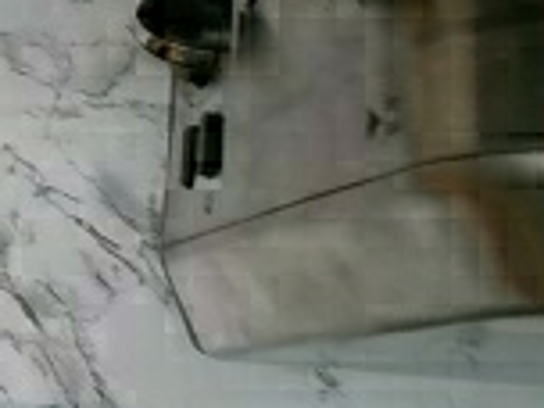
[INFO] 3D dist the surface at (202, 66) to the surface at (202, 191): 1.3 inches.
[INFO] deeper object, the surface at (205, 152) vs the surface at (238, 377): The surface at (238, 377).
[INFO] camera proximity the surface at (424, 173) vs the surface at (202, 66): The surface at (424, 173).
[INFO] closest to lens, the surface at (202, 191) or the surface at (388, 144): The surface at (388, 144).
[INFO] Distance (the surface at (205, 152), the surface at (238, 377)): 3.3 inches.
